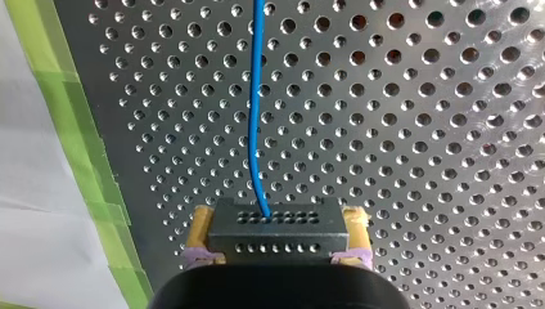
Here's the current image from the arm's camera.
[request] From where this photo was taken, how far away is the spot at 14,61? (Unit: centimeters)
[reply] Approximately 29.5 centimeters.
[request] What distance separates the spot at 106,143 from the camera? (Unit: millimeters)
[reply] Depth: 319 millimeters.
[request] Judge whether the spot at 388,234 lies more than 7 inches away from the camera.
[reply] yes
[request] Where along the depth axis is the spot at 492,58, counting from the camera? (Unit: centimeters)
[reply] Looks like 21.3 centimeters.
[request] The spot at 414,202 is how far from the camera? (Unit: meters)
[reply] It's 0.281 meters away.
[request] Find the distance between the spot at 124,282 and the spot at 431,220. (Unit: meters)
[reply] They're about 0.335 meters apart.
